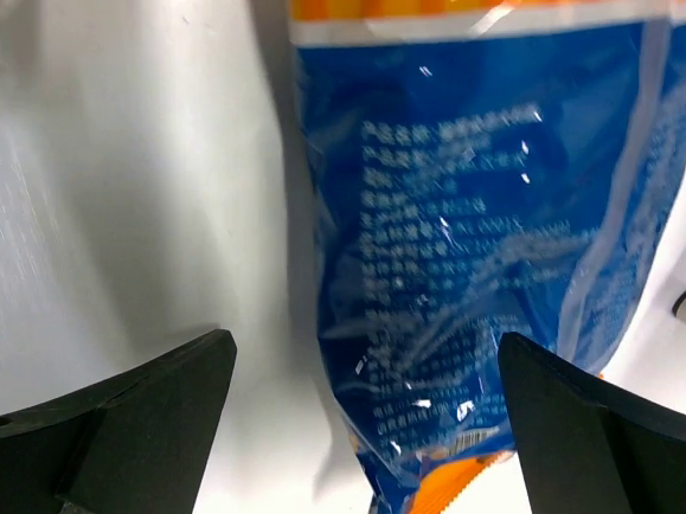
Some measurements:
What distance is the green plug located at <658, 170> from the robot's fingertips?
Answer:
not in view
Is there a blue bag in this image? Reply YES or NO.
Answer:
YES
